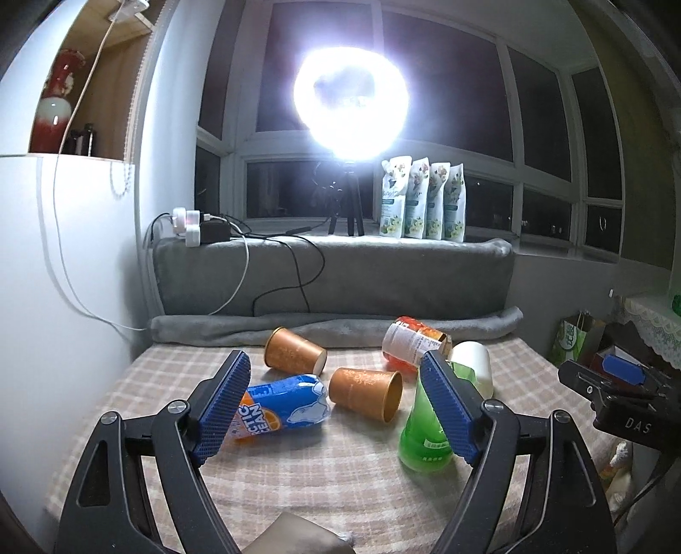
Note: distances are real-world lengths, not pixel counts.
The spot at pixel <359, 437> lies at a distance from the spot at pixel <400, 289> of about 0.322 meters.
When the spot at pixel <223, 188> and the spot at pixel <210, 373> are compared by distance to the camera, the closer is the spot at pixel <210, 373>.
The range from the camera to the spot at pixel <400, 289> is 0.531 meters.
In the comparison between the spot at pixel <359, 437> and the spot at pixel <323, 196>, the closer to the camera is the spot at pixel <359, 437>.
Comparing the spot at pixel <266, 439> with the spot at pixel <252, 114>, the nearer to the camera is the spot at pixel <266, 439>.
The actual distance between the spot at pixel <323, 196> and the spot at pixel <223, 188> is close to 0.493 meters.
